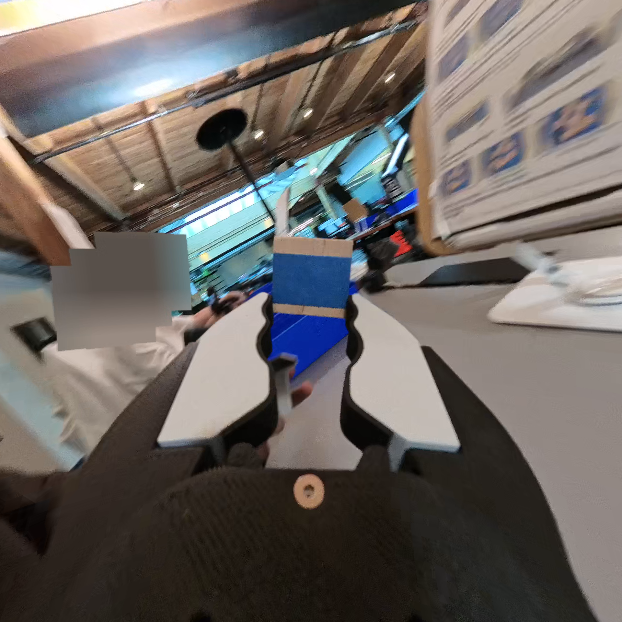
Query: Checking: how far is the cube at column 311, row 276 from my camera right now? Round it. Tell me briefly.
Result: The cube at column 311, row 276 sits about 0.13 m away.
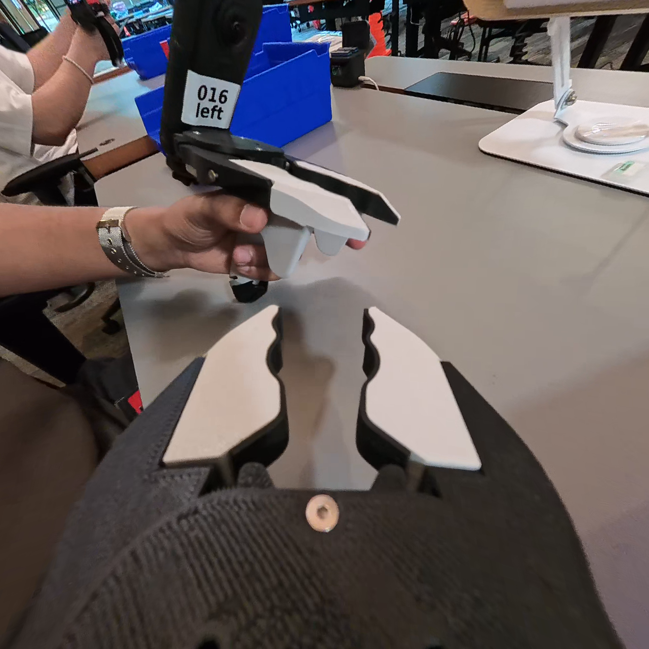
Query: Checking: how far is pixel column 569, row 87 from my camera right now? Round it. Tell me briefly.
Result: Pixel column 569, row 87 sits about 0.33 m away.
